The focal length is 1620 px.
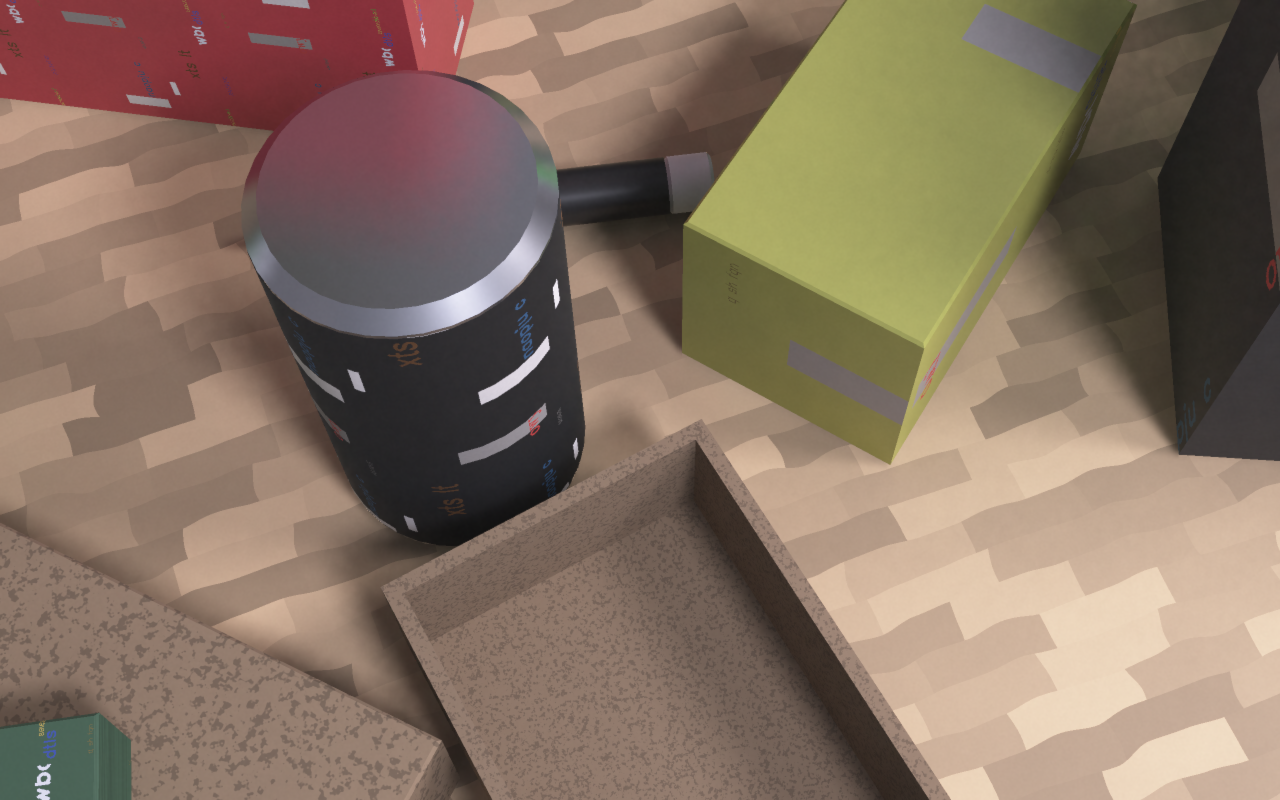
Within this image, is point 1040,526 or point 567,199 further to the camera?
point 567,199

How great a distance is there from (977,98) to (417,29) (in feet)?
0.50

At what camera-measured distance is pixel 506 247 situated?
0.33 metres

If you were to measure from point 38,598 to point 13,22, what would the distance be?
0.18 m

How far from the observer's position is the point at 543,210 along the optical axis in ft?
1.09

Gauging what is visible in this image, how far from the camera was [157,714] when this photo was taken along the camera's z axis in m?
0.37

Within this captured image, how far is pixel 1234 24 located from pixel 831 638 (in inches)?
7.37

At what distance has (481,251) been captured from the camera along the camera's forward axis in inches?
12.80

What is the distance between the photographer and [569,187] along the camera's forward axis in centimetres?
45.9

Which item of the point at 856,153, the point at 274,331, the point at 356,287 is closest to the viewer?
the point at 356,287

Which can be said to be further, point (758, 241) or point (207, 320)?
point (207, 320)

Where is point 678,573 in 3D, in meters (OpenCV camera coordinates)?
(0.010, 0.045, 0.420)

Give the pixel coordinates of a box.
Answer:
(890, 201)

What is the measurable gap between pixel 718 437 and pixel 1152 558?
118 mm

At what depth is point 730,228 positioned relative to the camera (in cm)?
39.1

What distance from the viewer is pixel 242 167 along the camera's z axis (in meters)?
0.48

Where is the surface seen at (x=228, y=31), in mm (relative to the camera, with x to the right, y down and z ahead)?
(-114, -102, 448)

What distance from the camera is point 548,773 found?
1.303 feet
